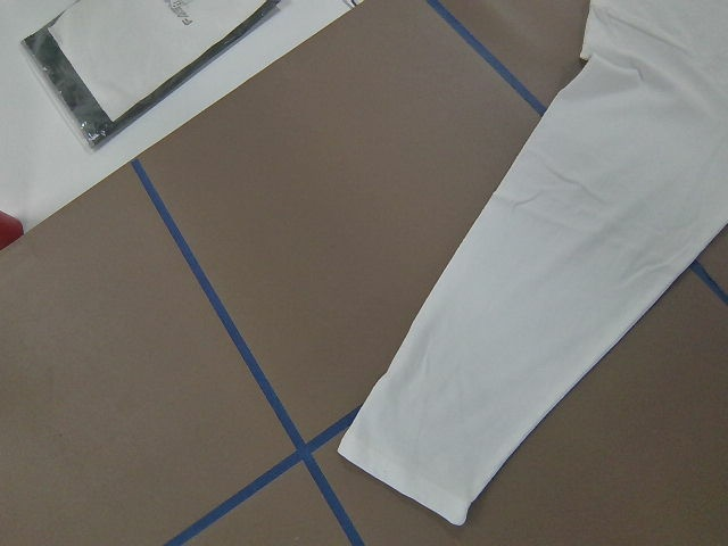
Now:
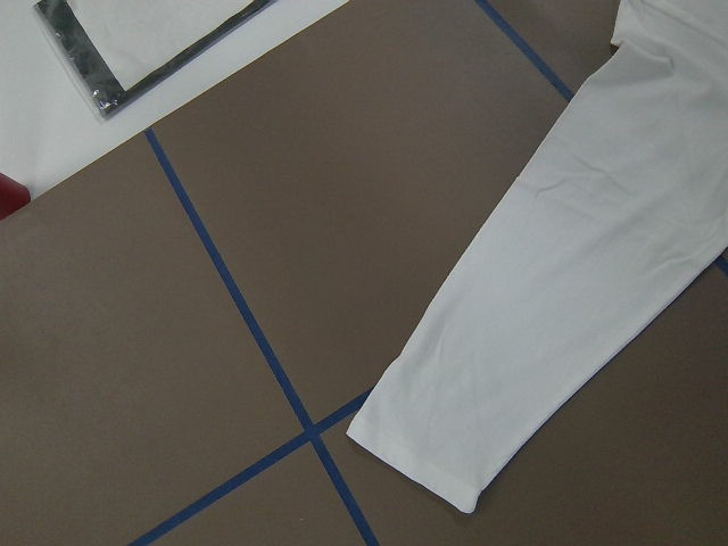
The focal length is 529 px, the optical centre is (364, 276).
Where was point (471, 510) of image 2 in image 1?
[462, 522]
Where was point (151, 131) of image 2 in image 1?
[138, 161]
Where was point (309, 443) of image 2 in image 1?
[302, 462]
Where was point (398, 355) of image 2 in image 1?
[385, 372]
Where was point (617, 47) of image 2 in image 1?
[586, 61]
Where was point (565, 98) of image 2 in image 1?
[538, 112]
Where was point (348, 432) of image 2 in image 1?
[339, 450]
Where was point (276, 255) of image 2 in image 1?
[263, 278]
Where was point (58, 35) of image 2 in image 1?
[46, 70]
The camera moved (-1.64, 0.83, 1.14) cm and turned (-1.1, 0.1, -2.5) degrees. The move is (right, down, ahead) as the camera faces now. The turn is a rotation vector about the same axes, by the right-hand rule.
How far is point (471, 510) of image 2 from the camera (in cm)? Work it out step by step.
Match in image 1: (462, 522)
Lens distortion: small
Corrected for the turn = (462, 522) rotated by (1.1, -0.1, 2.5) degrees = (450, 514)
Parallax in x = 450 - 471 = -21 px
Pixels from centre = 450 - 364 = 86 px
Depth = (focal length · move right - pixels from centre · move ahead) / parallax = (529 · (-1.64) - 86 · 1.14) / (-21) = (-867.56 - 98.04) / (-21) = -965.6 / (-21) = 46.0 cm
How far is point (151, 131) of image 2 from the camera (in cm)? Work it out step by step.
Match in image 1: (138, 161)
Lens distortion: small
Corrected for the turn = (138, 161) rotated by (1.1, -0.1, 2.5) degrees = (141, 140)
Parallax in x = 141 - 151 = -10 px
Pixels from centre = 141 - 364 = -223 px
Depth = (focal length · move right - pixels from centre · move ahead) / parallax = (529 · (-1.64) - (-223) · 1.14) / (-10) = (-867.56 - (-254.22)) / (-10) = -613.34 / (-10) = 61.3 cm
